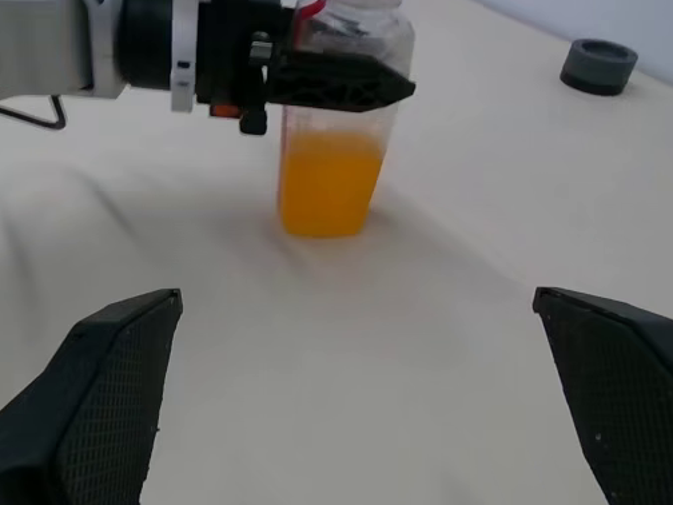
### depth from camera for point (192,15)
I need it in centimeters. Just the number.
22.5

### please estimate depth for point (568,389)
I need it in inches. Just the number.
3.7

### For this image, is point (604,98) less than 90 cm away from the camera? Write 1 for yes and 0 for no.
1

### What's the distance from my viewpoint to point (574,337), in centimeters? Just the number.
9.2

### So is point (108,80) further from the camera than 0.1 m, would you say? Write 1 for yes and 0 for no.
1

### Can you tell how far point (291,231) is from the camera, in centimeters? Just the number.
33.5

